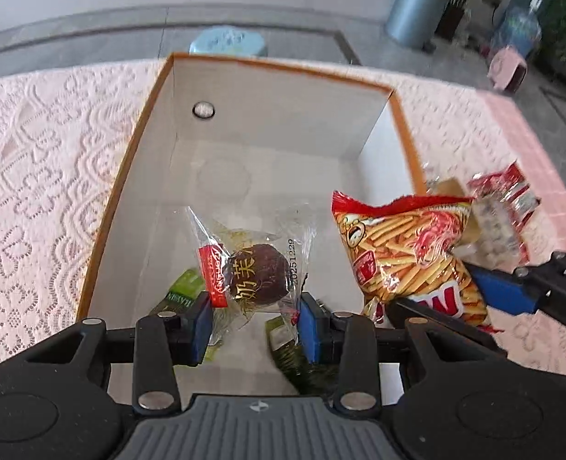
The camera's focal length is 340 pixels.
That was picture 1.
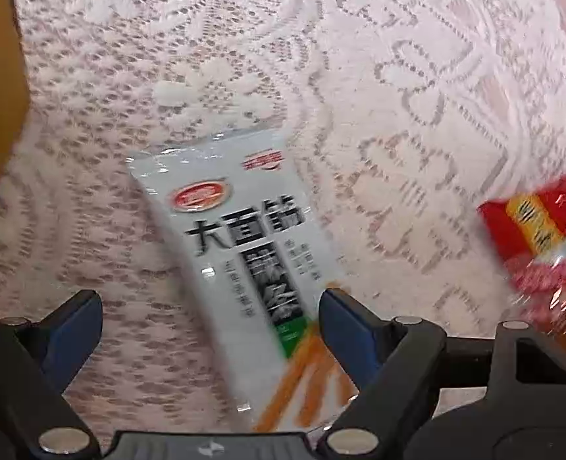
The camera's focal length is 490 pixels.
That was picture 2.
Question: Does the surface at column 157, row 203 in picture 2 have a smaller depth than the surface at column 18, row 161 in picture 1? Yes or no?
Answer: Yes

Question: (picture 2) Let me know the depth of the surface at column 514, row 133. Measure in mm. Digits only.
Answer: 248

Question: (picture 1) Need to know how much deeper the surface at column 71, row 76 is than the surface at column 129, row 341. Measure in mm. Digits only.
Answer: 294

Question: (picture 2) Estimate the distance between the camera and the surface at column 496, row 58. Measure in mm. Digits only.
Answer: 271

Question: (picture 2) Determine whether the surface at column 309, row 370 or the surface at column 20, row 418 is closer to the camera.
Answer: surface at column 20, row 418

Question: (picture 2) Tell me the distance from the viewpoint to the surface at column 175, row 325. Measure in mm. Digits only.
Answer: 165

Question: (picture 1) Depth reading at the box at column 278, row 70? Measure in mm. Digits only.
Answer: 281

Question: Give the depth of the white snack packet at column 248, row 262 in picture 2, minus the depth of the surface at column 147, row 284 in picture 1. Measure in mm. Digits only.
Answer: -97

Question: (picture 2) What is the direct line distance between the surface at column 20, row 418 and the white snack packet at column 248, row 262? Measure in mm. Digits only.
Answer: 116

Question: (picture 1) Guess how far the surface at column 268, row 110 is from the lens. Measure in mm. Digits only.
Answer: 321

